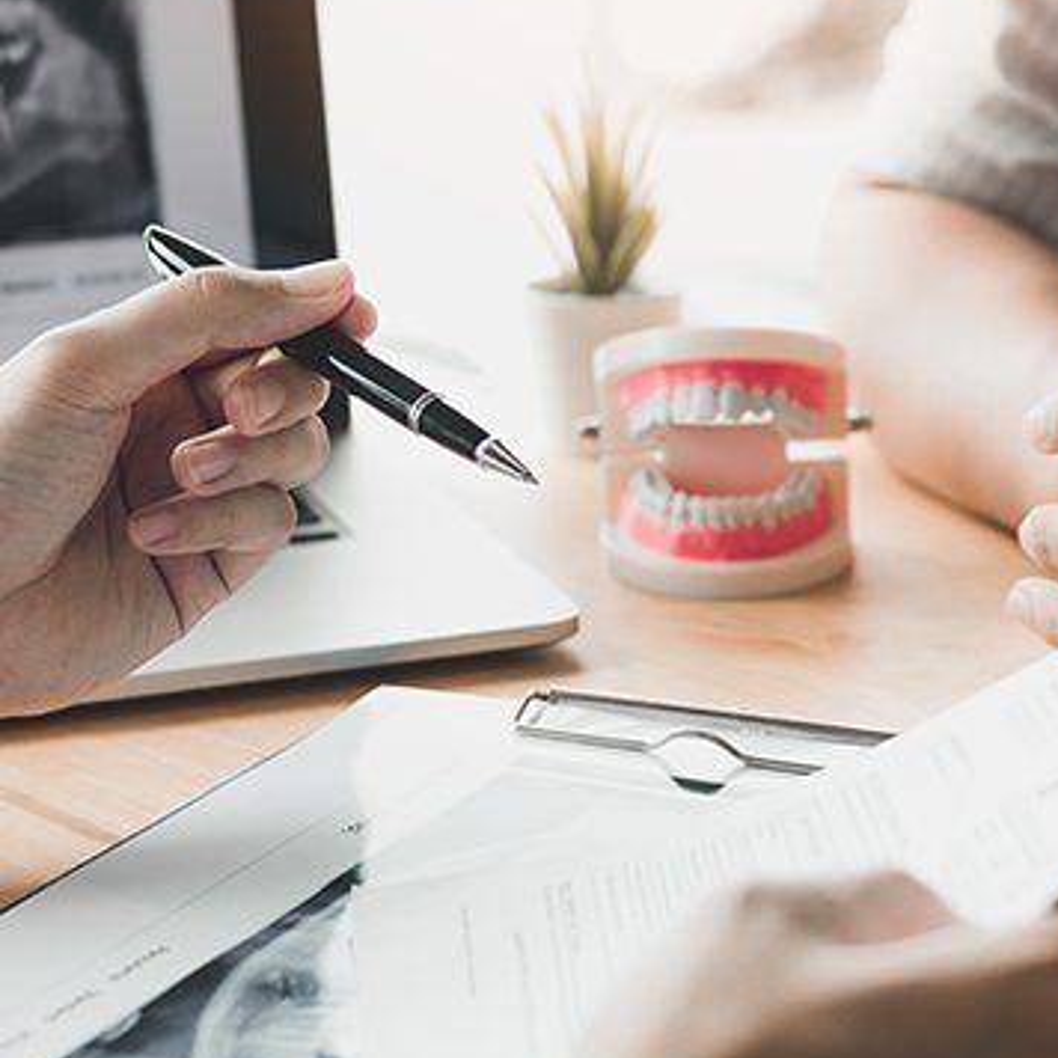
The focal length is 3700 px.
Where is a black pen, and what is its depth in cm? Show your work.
Pixel: (358, 370)
Edges: (144, 233), (533, 482)
Apparent span = sqrt((533 - 144)^2 + (482 - 233)^2) = 462 px
Physical span: about 13.7 cm
Depth = focal length * physical span / apparent span = 3700 * 13.7 / 462 = 109.7 cm
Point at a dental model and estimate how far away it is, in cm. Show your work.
Pixel: (723, 462)
Edges: (693, 331), (756, 595)
Apparent span = sqrt((756 - 693)^2 + (595 - 331)^2) = 271 px
Physical span: about 9.3 cm
Depth = focal length * physical span / apparent span = 3700 * 9.3 / 271 = 127.0 cm
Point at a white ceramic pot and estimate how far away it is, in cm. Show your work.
Pixel: (578, 343)
Edges: (542, 426), (628, 289)
Apparent span = sqrt((628 - 542)^2 + (426 - 289)^2) = 162 px
Physical span: about 6.2 cm
Depth = focal length * physical span / apparent span = 3700 * 6.2 / 162 = 141.6 cm
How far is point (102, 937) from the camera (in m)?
0.962
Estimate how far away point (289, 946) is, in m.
0.949
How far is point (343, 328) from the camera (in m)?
1.110
